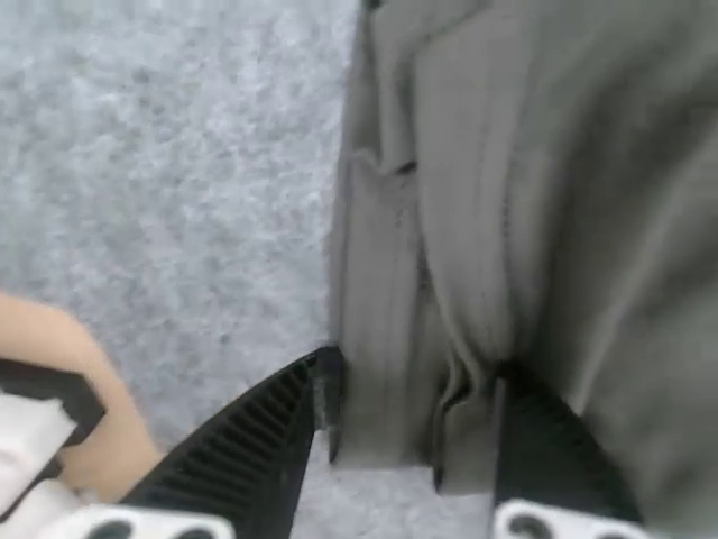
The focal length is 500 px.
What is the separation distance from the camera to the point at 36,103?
0.10 metres

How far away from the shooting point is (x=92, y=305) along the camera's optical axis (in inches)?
4.72

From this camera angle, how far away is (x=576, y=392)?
0.367ft

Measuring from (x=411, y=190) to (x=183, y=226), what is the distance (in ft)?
0.16

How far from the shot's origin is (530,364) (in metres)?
0.12

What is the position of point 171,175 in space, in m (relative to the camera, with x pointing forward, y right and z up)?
(0.105, -0.041, 0.019)

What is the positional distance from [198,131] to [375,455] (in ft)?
0.28

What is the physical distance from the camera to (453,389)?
118 millimetres

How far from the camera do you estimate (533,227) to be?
10.2cm

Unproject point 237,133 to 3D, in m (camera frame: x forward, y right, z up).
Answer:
(0.100, -0.026, 0.027)

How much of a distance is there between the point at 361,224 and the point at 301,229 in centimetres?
1.3

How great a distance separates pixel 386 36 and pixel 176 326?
80 millimetres

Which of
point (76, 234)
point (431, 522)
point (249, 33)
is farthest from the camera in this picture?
point (431, 522)

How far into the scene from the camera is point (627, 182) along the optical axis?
0.10m

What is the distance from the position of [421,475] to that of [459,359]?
4.4 centimetres

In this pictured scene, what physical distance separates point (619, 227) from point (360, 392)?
66 millimetres

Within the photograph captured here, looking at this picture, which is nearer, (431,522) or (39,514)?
(39,514)

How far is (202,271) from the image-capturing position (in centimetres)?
11.4

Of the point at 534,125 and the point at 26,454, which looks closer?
the point at 534,125

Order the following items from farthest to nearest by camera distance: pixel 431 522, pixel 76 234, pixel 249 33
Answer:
pixel 431 522 → pixel 76 234 → pixel 249 33

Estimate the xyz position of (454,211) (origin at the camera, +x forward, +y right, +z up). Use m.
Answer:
(0.101, 0.017, 0.012)

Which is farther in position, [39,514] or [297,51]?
[39,514]

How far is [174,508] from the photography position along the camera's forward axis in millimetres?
78
